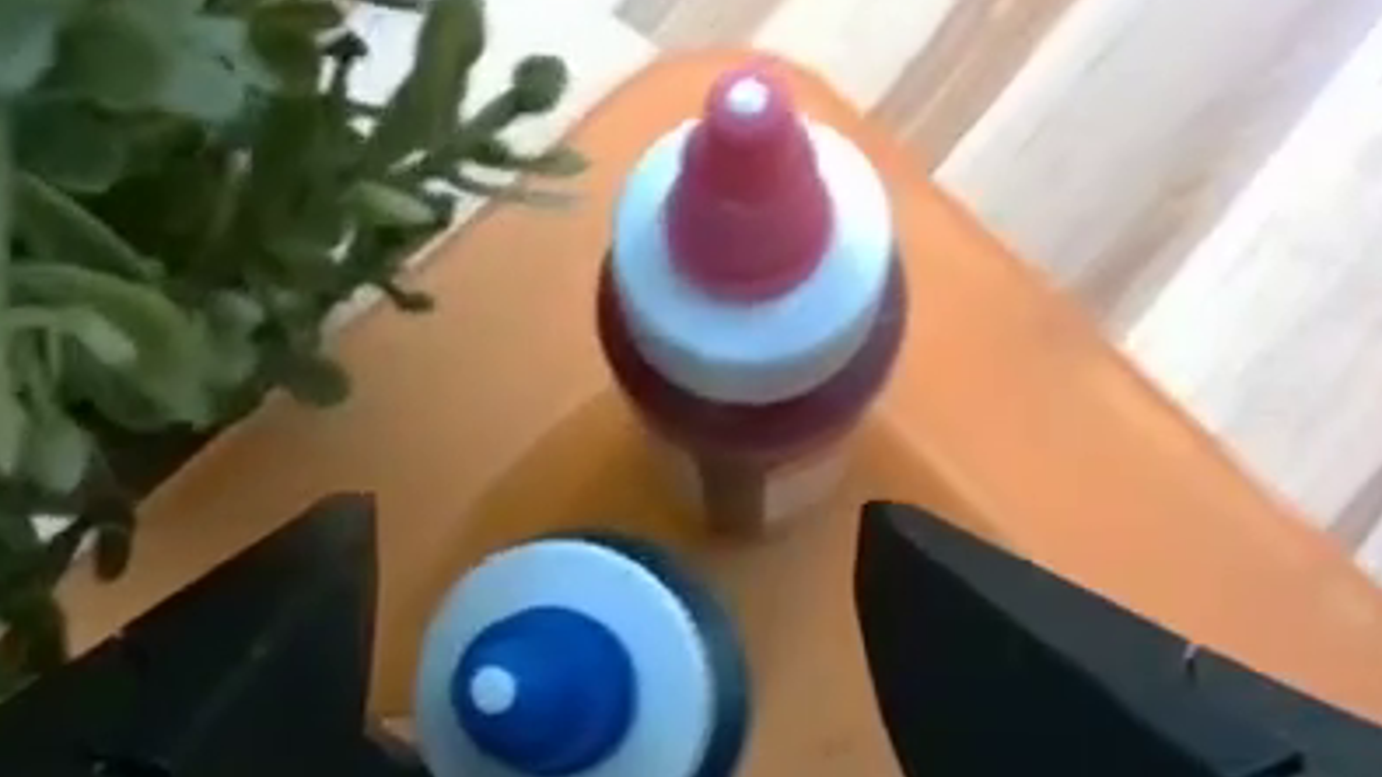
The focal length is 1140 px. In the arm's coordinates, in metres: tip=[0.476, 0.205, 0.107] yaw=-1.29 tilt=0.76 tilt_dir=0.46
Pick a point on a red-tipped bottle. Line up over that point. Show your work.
Red-tipped bottle: pixel (750, 278)
Where the gripper would land: (642, 557)
Error right in the image ~ 0.012 m
Error up in the image ~ 0.024 m
Image right, in the arm's axes = (cos(yaw), sin(yaw)) = (cos(-1.29), sin(-1.29)) = (0.277, -0.961)
Image up, in the arm's axes = (-sin(yaw), cos(yaw)) = (0.961, 0.277)
Move = error right * image right + error up * image up = 0.012 * (0.277, -0.961) + 0.024 * (0.961, 0.277) = (0.026, -0.005) m
Target = tip + move = (0.476, 0.205) + (0.026, -0.005) = (0.502, 0.200) m
Length of the move = sqrt(0.026**2 + (-0.005)**2) = 0.026 m
Lined up before moving (within 0.02 m)? 0.026 >= 0.02, so no
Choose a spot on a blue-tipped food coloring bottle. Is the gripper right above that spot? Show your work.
Blue-tipped food coloring bottle: pixel (558, 694)
Where the gripper would land: (642, 557)
Error right in the image ~ -0.006 m
Error up in the image ~ -0.014 m
Image right, in the arm's axes = (cos(yaw), sin(yaw)) = (cos(-1.29), sin(-1.29)) = (0.277, -0.961)
Image up, in the arm's axes = (-sin(yaw), cos(yaw)) = (0.961, 0.277)
Move = error right * image right + error up * image up = -0.006 * (0.277, -0.961) + (-0.014) * (0.961, 0.277) = (-0.015, 0.002) m
Target = tip + move = (0.476, 0.205) + (-0.015, 0.002) = (0.461, 0.207) m
Length of the move = sqrt((-0.015)**2 + 0.002**2) = 0.015 m
Lined up (within 0.02 m)? 0.015 < 0.02, so yes
